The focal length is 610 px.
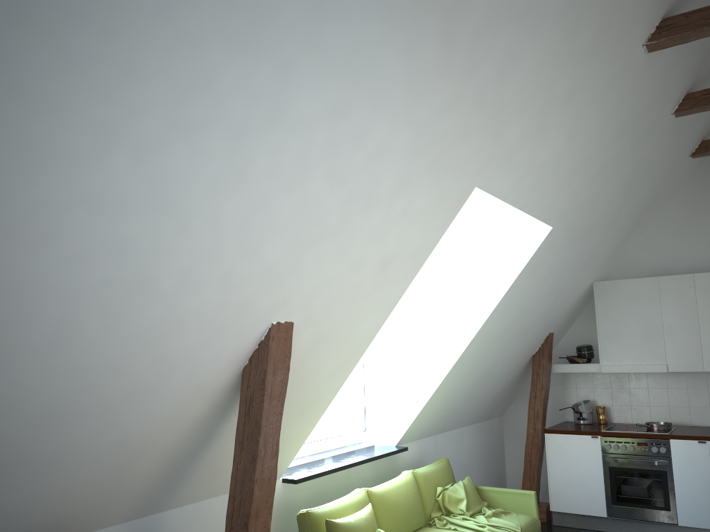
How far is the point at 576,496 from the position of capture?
584 centimetres

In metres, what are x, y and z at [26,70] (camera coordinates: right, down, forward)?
(-0.77, -0.46, 1.45)

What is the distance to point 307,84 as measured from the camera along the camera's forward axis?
2066mm

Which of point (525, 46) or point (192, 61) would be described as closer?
point (192, 61)

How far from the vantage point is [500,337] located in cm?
522

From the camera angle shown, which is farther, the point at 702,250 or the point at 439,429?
the point at 702,250

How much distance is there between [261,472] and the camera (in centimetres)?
275

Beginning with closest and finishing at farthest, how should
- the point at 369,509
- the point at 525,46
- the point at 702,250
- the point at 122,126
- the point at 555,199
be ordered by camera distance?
the point at 122,126 → the point at 525,46 → the point at 369,509 → the point at 555,199 → the point at 702,250

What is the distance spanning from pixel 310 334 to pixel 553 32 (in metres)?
1.87

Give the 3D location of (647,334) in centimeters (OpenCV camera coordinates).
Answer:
(281, 66, 590)

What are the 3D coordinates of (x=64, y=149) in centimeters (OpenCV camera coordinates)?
(-77, -31, 163)

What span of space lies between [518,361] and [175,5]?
5.23 m

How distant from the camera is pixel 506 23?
2626 mm

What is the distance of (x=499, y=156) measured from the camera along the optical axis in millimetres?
3291

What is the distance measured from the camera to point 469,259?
4839 mm

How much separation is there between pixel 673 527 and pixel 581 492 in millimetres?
793

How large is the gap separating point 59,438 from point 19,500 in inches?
12.1

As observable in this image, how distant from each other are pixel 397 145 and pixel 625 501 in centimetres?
461

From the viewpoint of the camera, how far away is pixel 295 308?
282cm

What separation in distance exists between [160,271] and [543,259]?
3422mm

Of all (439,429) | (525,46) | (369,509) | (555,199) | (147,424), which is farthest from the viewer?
(439,429)

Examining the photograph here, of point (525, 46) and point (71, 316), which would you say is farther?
point (525, 46)

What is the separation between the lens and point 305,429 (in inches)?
145
